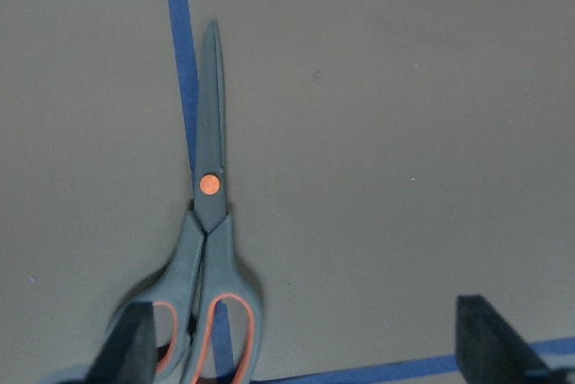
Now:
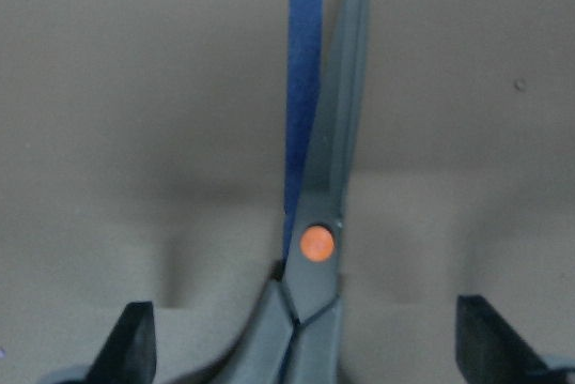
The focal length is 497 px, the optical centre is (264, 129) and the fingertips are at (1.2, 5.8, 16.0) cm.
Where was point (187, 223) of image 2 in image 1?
[133, 183]
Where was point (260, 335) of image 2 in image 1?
[185, 243]
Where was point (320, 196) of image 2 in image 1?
[207, 156]
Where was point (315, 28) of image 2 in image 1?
[192, 59]
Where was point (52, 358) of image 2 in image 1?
[64, 278]
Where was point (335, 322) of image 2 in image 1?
[227, 228]
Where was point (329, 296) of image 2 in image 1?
[222, 215]
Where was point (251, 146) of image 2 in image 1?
[164, 133]
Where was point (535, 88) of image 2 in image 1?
[327, 75]
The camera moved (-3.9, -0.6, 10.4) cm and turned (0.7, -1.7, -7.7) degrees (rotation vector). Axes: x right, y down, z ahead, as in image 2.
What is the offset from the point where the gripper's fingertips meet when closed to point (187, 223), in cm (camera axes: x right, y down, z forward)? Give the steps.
In image 1: (133, 183)
Lens distortion: small
With the camera's turn undone = (133, 183) rotated by (-0.7, 1.7, 7.7) degrees = (142, 172)
Shift in y = 172 - 223 = -51 px
Pixels from centre = 172 - 129 = 43 px
Depth = (focal length * move down - pixels from centre * move ahead) / shift = (497 * (-0.6) - 43 * 10.4) / (-51) = (-298.2 - 447.2) / (-51) = -745.4 / (-51) = 14.6 cm
Right of the camera = (x - centre x) * depth / focal length = (187 - 264) * 14.6 / 497 = -2.3 cm
Down from the camera = (y - centre y) * depth / focal length = (223 - 129) * 14.6 / 497 = 2.8 cm
Offset = (right, down, depth) - fingertips = (-2.3, 2.8, 14.6) - (1.2, 5.8, 16.0) = (-3.5, -3.0, -1.4) cm
Would the fingertips close on that exact spot? no
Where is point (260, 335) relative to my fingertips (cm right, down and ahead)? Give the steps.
In image 1: (185, 243)
Lens distortion: small
With the camera's turn undone = (185, 243) rotated by (-0.7, 1.7, 7.7) degrees = (185, 238)
Shift in y = 238 - 335 = -97 px
Pixels from centre = 238 - 129 = 109 px
Depth = (focal length * move down - pixels from centre * move ahead) / shift = (497 * (-0.6) - 109 * 10.4) / (-97) = (-298.2 - 1133.6) / (-97) = -1431.8 / (-97) = 14.8 cm
Right of the camera = (x - centre x) * depth / focal length = (260 - 264) * 14.8 / 497 = -0.1 cm
Down from the camera = (y - centre y) * depth / focal length = (335 - 129) * 14.8 / 497 = 6.1 cm
Offset = (right, down, depth) - fingertips = (-0.1, 6.1, 14.8) - (1.2, 5.8, 16.0) = (-1.3, 0.3, -1.2) cm
Would the fingertips close on that exact spot? yes
